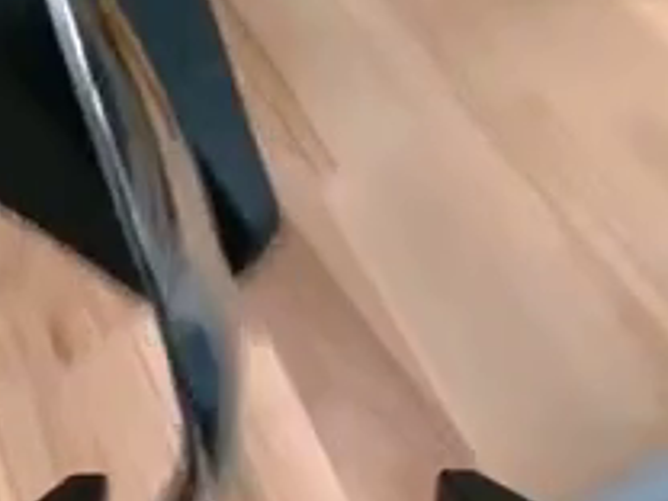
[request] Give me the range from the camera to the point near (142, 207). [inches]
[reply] 3.5 inches
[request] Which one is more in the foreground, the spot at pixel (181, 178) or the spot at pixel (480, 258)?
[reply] the spot at pixel (181, 178)
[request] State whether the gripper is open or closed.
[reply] The gripper looks open, with its two dark tips well apart.
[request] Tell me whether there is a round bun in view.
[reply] No, there isn't.
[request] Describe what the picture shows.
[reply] A blurry close-up shows a shiny, reflective metal object and a dark, flat-sided object over a light wood-plank surface, with dark gripper tips at the bottom edge.
